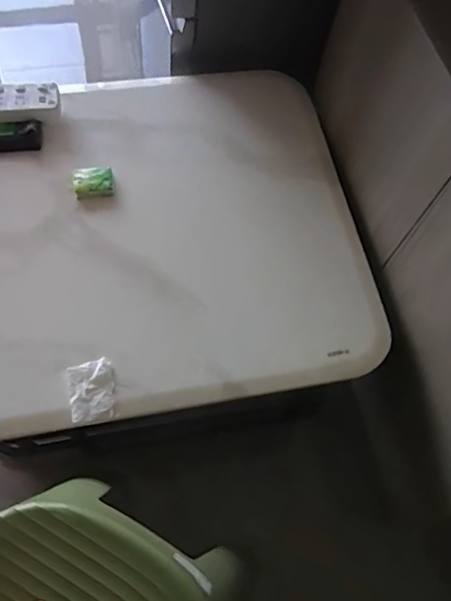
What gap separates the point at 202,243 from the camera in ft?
3.32

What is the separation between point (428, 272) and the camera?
86.6 centimetres

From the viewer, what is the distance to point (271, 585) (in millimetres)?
1442

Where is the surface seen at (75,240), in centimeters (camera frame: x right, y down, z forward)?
(-26.5, -10.5, 92.9)

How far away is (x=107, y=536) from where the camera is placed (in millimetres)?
552

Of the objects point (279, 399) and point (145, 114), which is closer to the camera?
point (145, 114)

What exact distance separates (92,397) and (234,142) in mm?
557

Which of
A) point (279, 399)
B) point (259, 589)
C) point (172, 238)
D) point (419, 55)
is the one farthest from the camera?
point (259, 589)

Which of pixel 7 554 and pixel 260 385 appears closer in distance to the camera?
pixel 7 554

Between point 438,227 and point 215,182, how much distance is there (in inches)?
16.07

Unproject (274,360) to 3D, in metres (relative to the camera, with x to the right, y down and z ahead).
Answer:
(0.089, 0.110, 0.959)

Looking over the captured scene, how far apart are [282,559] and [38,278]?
1075 millimetres

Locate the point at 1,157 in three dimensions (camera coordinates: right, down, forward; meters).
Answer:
(-0.426, -0.272, 0.998)

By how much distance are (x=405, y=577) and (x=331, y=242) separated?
3.136 feet

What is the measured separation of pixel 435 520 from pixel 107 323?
1054 millimetres

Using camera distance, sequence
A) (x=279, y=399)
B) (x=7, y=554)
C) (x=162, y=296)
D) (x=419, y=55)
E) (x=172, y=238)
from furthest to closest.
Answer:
1. (x=279, y=399)
2. (x=172, y=238)
3. (x=162, y=296)
4. (x=419, y=55)
5. (x=7, y=554)

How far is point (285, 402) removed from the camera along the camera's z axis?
1274mm

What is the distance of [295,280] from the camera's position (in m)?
0.99

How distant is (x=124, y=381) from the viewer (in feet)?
2.75

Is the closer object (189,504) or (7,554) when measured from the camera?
(7,554)

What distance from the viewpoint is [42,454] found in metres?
1.21

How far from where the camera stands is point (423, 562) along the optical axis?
1.37 metres

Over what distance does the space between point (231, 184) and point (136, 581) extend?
0.71 metres
